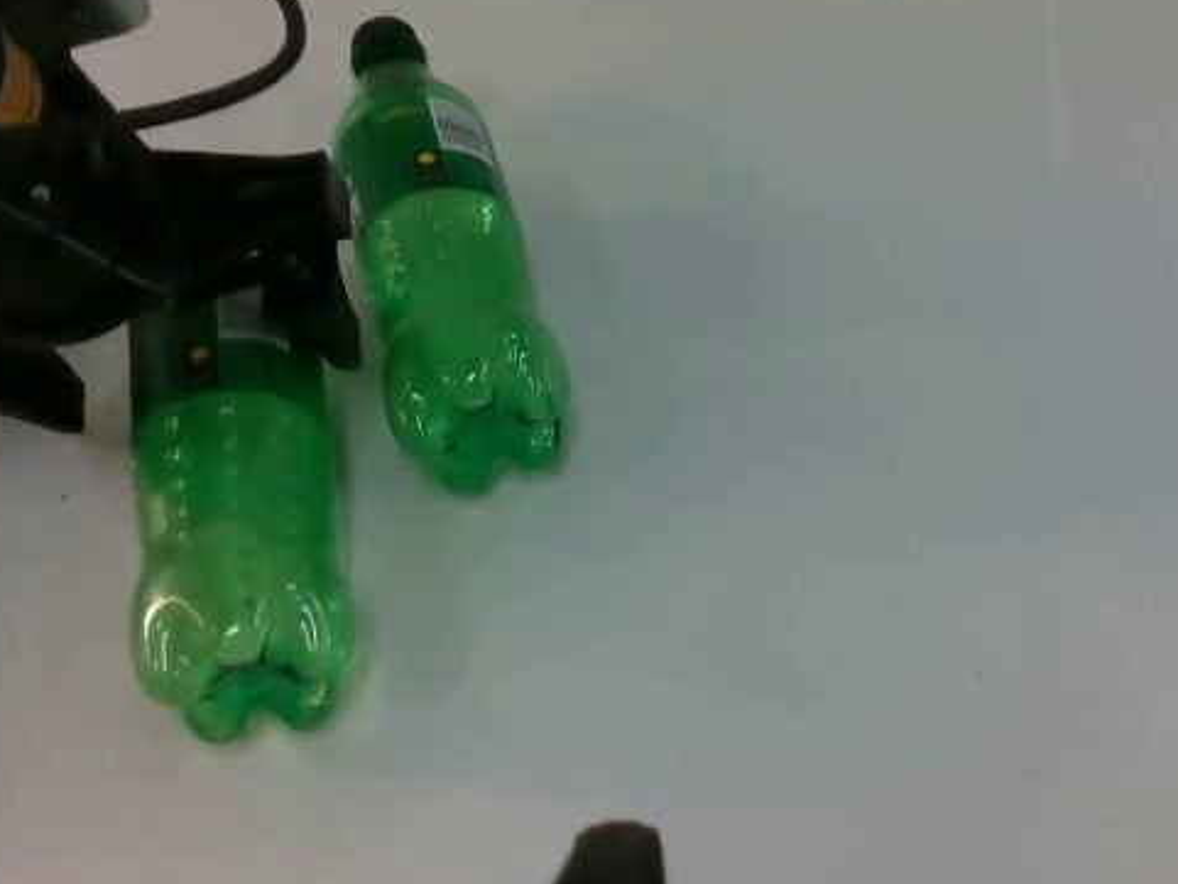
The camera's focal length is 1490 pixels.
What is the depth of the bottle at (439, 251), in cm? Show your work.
True span: about 5.6 cm
Edge pixels: (364, 275), (518, 226)
Apparent span = sqrt((518 - 364)^2 + (275 - 226)^2) = 162 px
Depth = focal length * true span / apparent span = 1490 * 5.6 / 162 = 51.5 cm
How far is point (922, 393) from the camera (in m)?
0.539
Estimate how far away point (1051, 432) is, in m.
0.524
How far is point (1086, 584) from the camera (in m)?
0.482
